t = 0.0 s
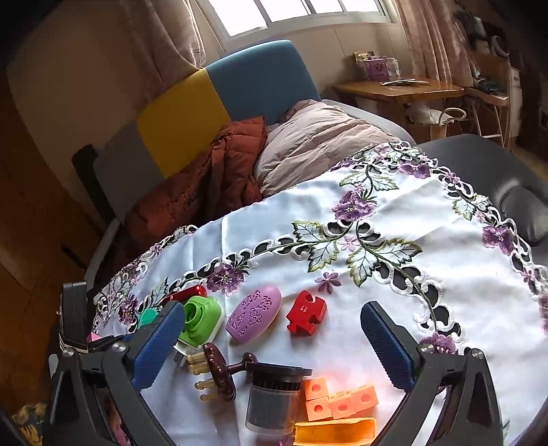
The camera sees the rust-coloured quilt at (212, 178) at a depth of 22.1 in.
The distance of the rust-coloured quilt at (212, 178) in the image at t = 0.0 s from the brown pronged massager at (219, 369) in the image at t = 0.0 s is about 20.2 in.
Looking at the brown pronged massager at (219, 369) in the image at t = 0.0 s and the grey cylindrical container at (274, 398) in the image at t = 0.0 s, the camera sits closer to the grey cylindrical container.
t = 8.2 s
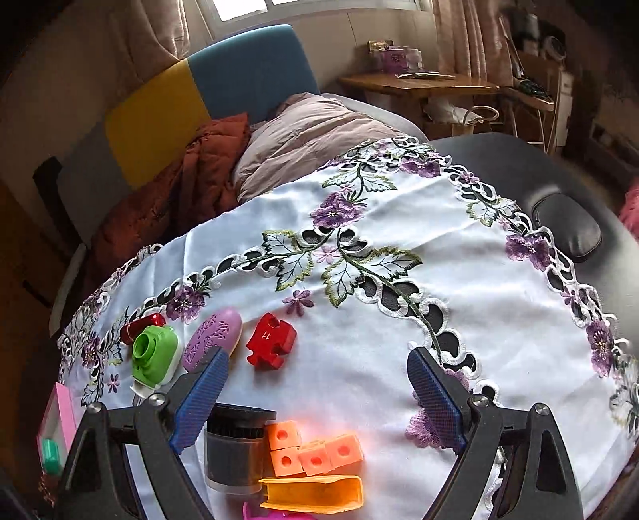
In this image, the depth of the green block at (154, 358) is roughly 7.3 in.
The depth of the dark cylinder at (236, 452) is 4.8 in.
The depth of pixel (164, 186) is 20.6 in.
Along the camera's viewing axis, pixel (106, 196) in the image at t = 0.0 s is 32.4 in out.
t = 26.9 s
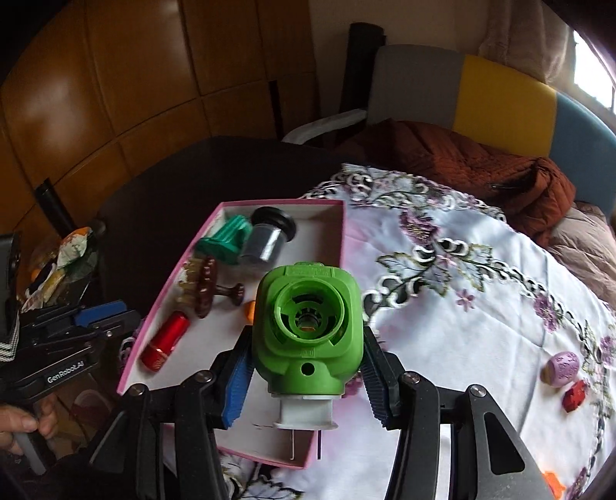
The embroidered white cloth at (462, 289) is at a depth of 9.0 in.
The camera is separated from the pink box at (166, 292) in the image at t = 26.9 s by 9.3 in.
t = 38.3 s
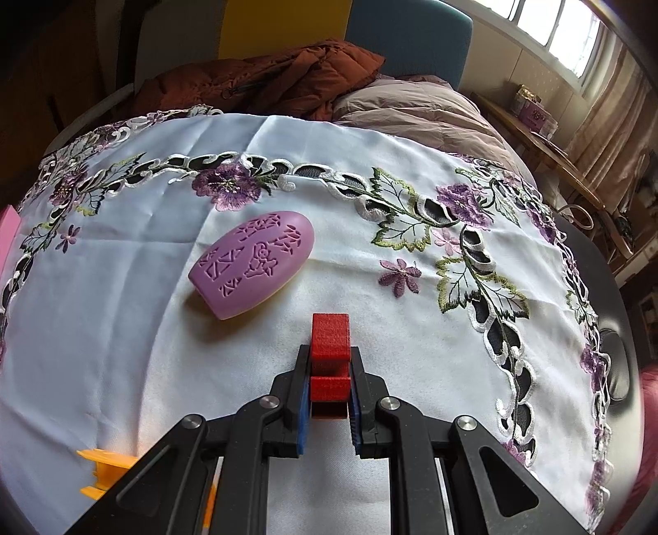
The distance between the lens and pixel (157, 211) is 5.9 in.
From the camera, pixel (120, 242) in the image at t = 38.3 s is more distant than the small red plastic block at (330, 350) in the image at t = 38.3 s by 1.2 in.
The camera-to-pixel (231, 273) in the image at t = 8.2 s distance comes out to 10.6 in.
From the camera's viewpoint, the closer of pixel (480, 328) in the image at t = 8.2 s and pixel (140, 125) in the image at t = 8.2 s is pixel (480, 328) in the image at t = 8.2 s.
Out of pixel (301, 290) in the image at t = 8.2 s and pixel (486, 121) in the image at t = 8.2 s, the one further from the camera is pixel (486, 121) in the image at t = 8.2 s.
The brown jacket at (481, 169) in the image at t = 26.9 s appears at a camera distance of 18.2 in.
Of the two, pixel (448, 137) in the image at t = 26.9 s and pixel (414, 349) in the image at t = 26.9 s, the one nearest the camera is pixel (414, 349) in the image at t = 26.9 s.
